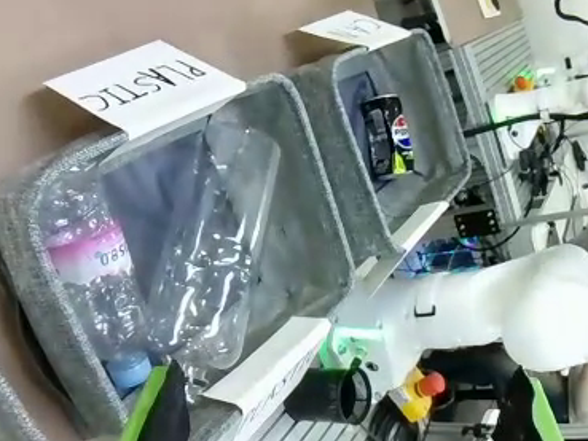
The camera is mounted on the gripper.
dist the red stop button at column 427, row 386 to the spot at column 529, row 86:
143.9 centimeters.
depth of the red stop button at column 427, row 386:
95.4 centimeters.
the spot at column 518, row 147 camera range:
182.4 centimeters.
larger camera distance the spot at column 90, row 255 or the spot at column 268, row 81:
The spot at column 268, row 81.
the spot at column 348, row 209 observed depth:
60.5 centimeters.
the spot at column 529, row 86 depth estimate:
197.8 centimeters.
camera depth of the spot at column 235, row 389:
43.6 centimeters.
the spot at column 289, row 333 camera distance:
50.7 centimeters.
